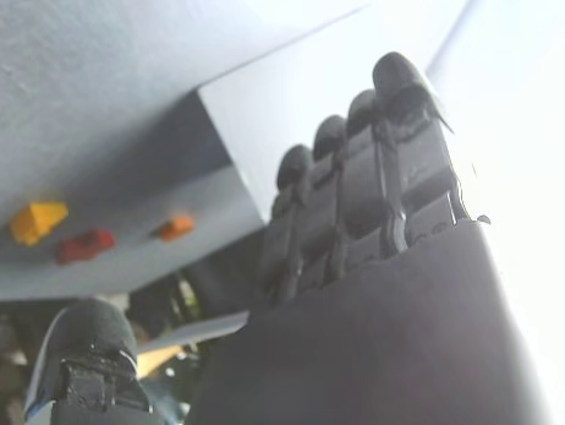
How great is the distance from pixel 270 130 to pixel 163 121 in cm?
8.7

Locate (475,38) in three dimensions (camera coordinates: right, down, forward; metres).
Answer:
(0.187, -0.168, 0.388)

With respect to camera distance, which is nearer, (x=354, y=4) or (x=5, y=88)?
(x=5, y=88)

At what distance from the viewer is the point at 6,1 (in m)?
0.161

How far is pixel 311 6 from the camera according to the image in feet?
0.845

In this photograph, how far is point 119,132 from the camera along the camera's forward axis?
0.940ft

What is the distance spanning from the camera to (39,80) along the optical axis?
20.8 centimetres

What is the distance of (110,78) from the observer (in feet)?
0.762

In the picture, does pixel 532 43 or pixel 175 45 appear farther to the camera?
pixel 532 43

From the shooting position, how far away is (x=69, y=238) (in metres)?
0.427

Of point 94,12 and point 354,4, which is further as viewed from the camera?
point 354,4

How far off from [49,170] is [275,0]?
0.636ft

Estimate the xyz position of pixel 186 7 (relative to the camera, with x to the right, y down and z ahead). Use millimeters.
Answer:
(-49, -105, 209)

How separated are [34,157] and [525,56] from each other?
40.5cm

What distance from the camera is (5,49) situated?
181 millimetres

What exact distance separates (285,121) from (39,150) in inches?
6.27

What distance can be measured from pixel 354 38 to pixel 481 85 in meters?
0.208

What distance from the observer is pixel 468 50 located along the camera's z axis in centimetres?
40.3

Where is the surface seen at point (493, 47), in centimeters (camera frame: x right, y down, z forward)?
(20.0, -15.7, 37.9)

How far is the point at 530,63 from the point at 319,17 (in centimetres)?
21.6

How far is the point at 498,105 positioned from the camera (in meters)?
0.417
